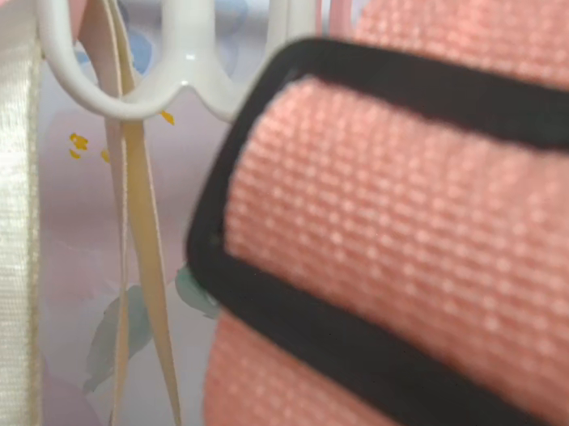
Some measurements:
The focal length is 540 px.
Prompt: How far away from the viewer does pixel column 31, row 187 sit? Reply in plain English.
Response: Pixel column 31, row 187 sits about 0.124 m away.

Prompt: How far does pixel column 548, row 67 lie from the point of view of this shot? Reply in plain English.
Response: 0.046 m from the camera.

Prompt: what is distance of pixel column 201, row 219 to the camera
Reply in plain English.
Response: Around 0.055 m.

Prompt: Camera distance of pixel column 549, row 53? Reply in plain English.
Response: 0.046 m or so.

Prompt: Give me the direct distance from pixel column 31, row 187 to pixel column 549, row 53. Reply in plain English.
Response: Roughly 0.112 m in a straight line.

